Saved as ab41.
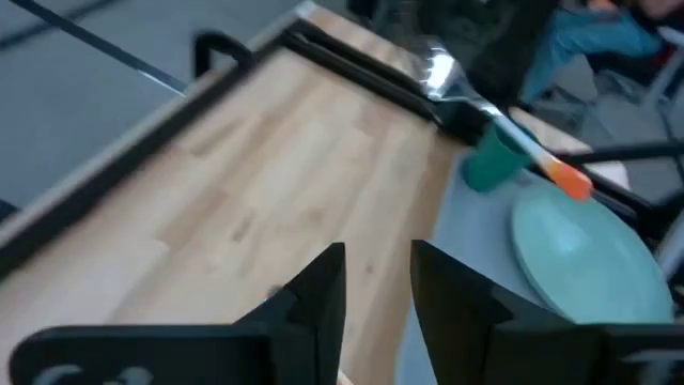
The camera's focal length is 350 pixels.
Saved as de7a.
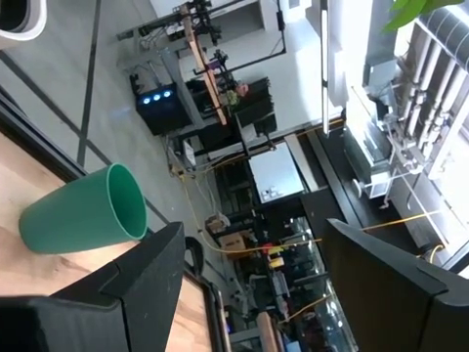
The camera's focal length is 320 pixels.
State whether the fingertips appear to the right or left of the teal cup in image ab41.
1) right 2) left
2
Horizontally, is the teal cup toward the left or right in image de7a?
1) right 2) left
2
